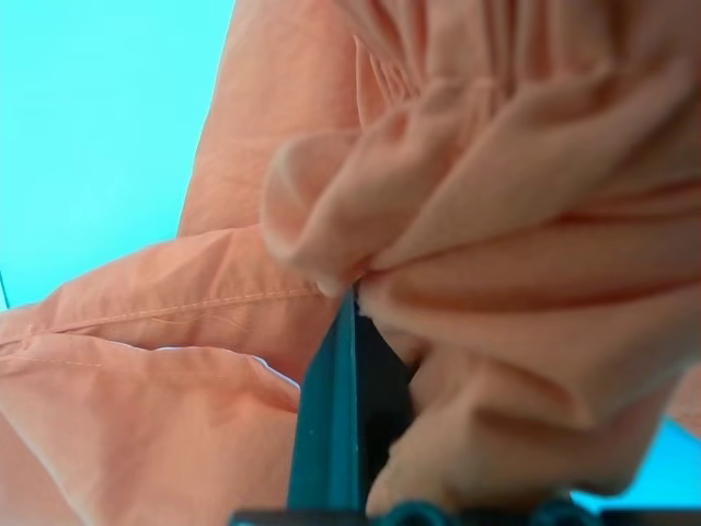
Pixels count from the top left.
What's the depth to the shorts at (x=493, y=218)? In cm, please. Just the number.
6.6
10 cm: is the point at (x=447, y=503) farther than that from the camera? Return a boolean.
False
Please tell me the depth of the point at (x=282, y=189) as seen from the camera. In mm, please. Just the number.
79
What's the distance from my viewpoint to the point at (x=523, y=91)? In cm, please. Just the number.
6.4
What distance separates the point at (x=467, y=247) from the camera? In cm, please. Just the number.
6.8
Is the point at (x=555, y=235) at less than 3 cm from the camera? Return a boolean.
False
